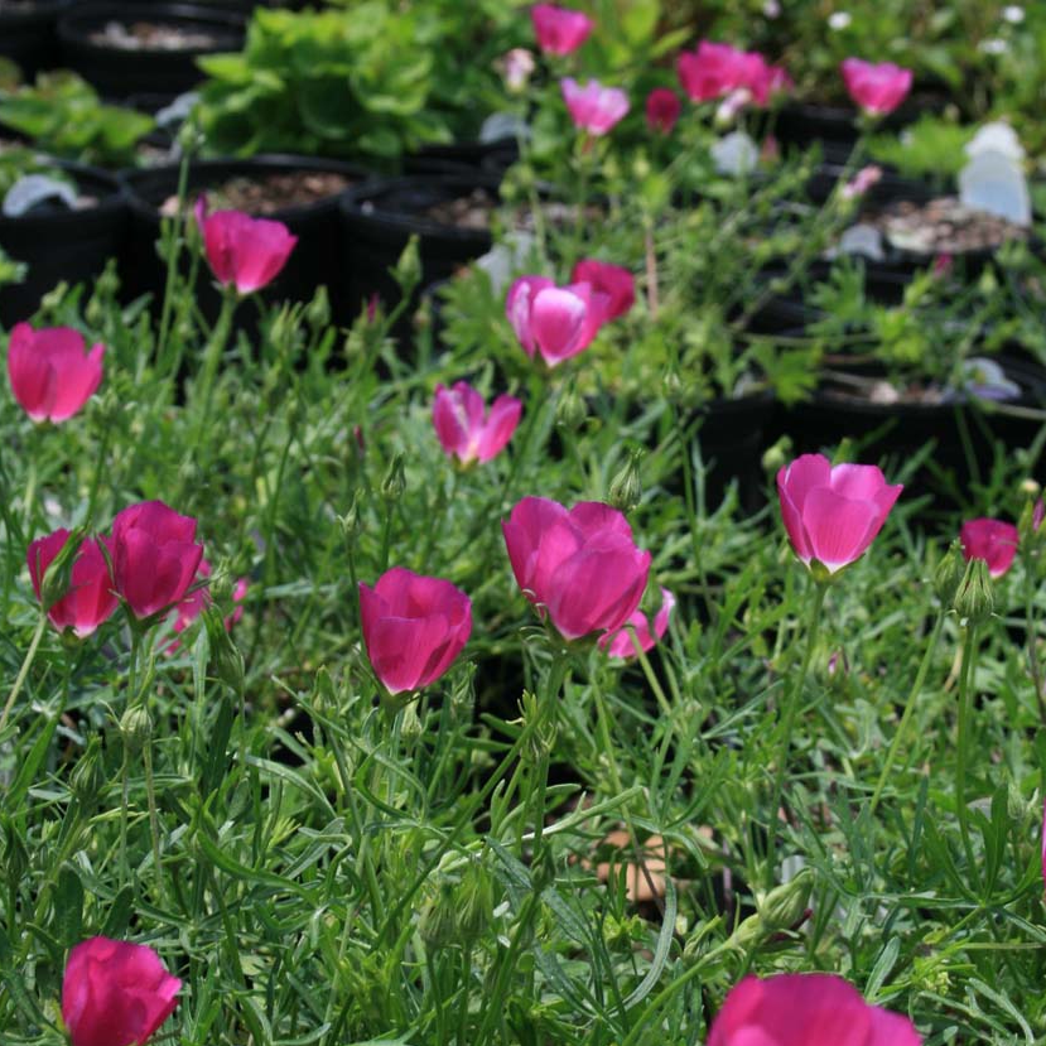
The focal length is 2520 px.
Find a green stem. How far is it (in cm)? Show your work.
Position in the image: (965, 738)
Endpoints: (968, 869), (970, 622)
Size in the image = sqrt((970 - 968)^2 + (869 - 622)^2) = 247 px
Actual size ≈ 8.1 cm
Depth = focal length * actual size / size in the image = 2520 * 8.1 / 247 = 82.6 cm
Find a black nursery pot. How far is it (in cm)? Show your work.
Position in the image: (915, 429)
Endpoints: (771, 432), (1039, 432)
Size in the image = 1039 - 771 = 268 px
Actual size ≈ 15.0 cm
Depth = focal length * actual size / size in the image = 2520 * 15.0 / 268 = 141.0 cm
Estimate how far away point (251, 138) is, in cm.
180.7
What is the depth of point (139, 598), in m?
0.778
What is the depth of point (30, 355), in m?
0.930
